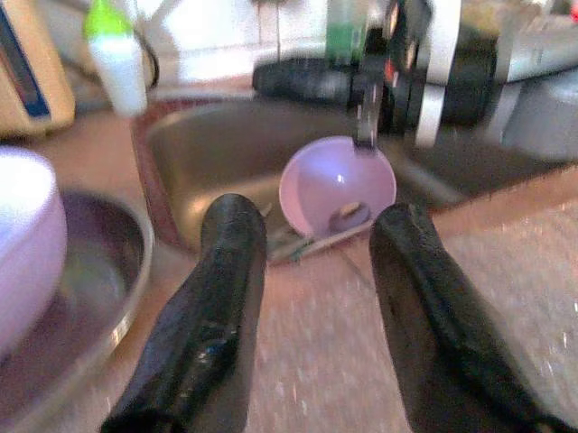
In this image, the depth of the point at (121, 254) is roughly 0.204 metres.
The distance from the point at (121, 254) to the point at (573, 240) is 0.276 metres.
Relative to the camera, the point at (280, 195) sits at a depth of 0.455 metres.
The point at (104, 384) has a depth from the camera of 0.156 metres.
